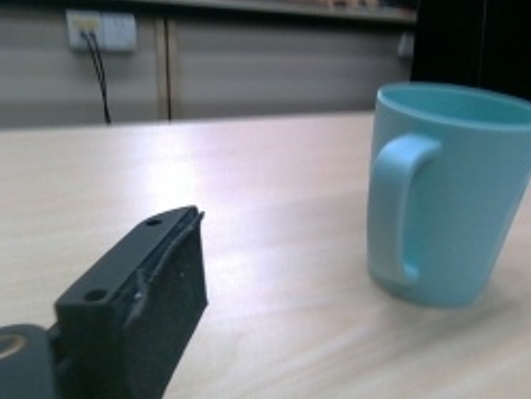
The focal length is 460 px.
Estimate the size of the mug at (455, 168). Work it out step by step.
True size ≈ 12.5 cm
Endpoints: (436, 303), (467, 88)
Apparent size = √((467 − 436)² + (303 − 88)²) = 217 px
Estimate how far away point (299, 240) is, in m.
0.30
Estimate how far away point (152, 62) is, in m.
1.36
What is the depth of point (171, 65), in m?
1.40
